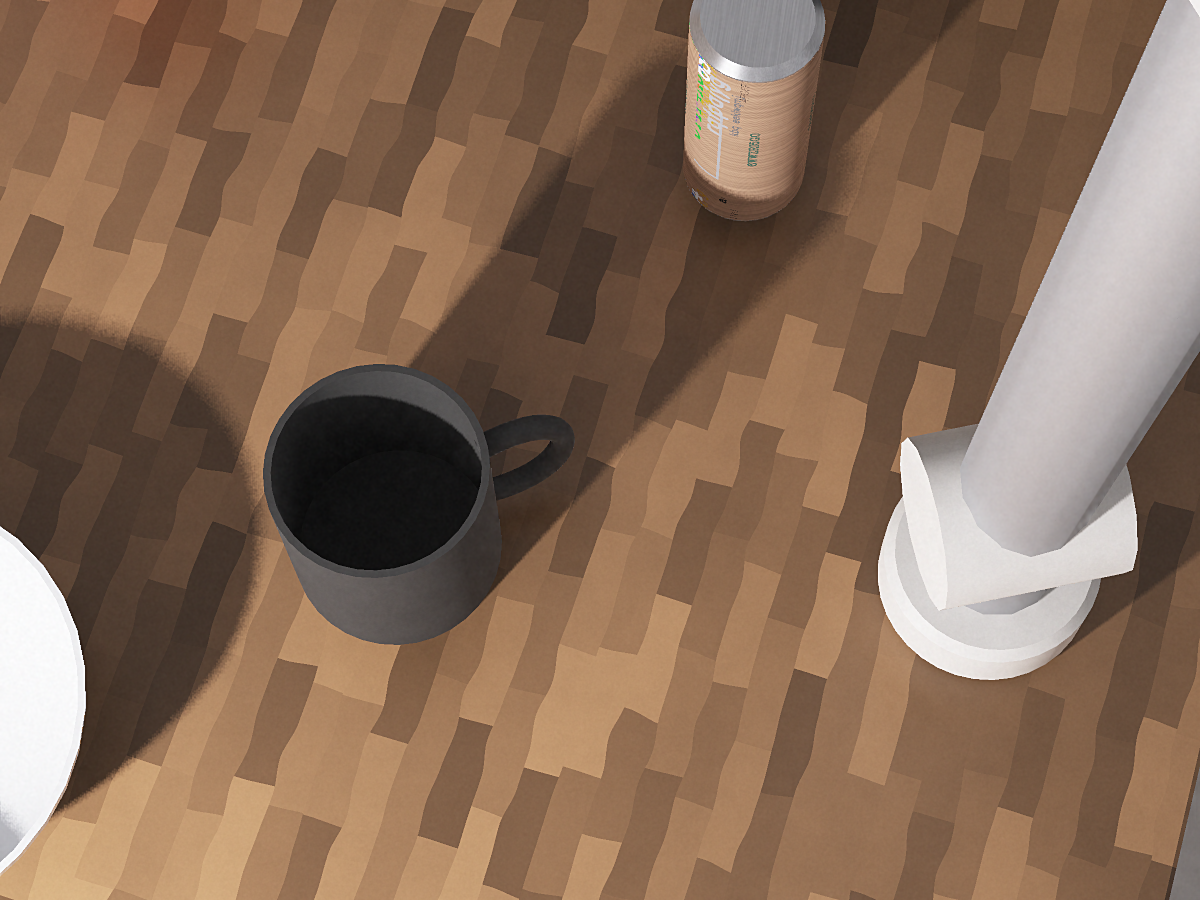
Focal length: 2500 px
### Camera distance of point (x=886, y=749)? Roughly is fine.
about 1008 mm

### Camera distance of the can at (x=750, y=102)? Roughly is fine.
about 982 mm

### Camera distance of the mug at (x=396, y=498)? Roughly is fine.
about 1043 mm

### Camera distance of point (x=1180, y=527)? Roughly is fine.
about 1039 mm

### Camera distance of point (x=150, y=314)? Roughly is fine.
about 1077 mm

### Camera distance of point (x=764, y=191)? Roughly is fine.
about 1059 mm

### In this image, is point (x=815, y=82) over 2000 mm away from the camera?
no

